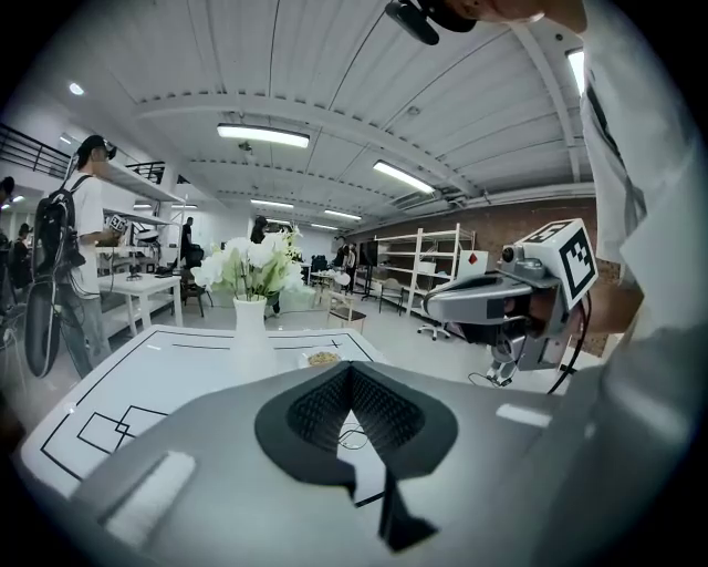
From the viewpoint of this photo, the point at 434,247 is 3.9 m away.
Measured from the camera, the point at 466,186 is 2.6 m away.
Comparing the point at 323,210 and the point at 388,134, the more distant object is the point at 323,210.
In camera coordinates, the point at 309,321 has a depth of 2.8 m.
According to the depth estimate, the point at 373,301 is 4.7 m from the camera.
